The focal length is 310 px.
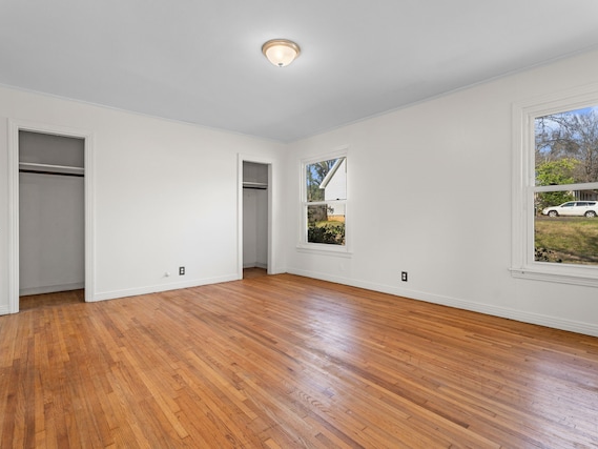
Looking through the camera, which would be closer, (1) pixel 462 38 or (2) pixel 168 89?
(1) pixel 462 38

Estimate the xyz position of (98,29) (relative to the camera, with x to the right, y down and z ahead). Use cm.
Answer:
(-164, -159, 250)

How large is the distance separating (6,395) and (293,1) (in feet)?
10.5

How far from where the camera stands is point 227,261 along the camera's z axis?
213 inches

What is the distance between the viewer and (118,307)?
379cm

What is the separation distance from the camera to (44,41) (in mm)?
2669

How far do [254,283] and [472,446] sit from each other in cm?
407

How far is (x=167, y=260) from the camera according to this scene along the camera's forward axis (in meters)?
4.71

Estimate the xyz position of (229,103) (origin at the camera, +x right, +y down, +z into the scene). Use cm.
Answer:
(-93, -162, 411)

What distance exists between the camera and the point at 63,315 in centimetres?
346

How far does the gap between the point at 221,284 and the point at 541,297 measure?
4.26m

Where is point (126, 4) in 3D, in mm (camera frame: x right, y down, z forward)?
(-1245, -1584, 2208)

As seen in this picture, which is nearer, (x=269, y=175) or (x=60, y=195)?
(x=60, y=195)

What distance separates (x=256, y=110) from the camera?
14.4 feet

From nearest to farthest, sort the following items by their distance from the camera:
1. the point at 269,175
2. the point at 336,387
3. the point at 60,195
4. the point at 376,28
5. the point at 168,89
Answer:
1. the point at 336,387
2. the point at 376,28
3. the point at 168,89
4. the point at 60,195
5. the point at 269,175

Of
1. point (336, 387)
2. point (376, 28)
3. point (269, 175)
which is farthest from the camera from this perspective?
point (269, 175)

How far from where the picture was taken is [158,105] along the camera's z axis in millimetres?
4162

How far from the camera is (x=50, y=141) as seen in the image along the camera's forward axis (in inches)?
177

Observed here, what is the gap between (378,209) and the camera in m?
4.59

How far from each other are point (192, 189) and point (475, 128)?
13.3 ft

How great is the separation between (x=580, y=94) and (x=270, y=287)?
430 cm

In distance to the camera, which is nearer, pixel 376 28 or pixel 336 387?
pixel 336 387

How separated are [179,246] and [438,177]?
3.90m
